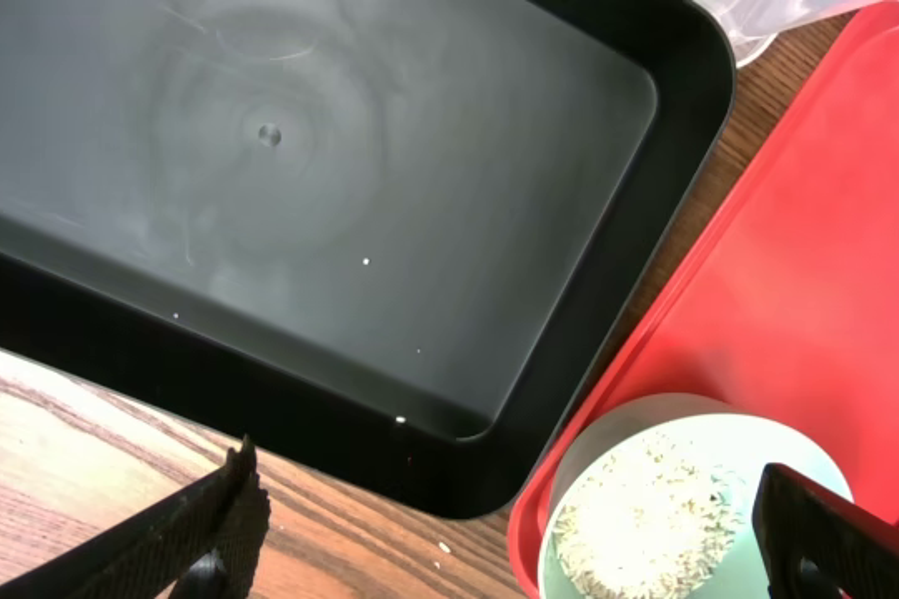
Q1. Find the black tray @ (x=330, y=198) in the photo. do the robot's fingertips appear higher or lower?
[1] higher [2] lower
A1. [2] lower

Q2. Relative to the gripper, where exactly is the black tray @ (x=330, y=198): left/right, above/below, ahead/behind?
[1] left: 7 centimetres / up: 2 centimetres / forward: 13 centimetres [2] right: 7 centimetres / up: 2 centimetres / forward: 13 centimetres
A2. [1] left: 7 centimetres / up: 2 centimetres / forward: 13 centimetres

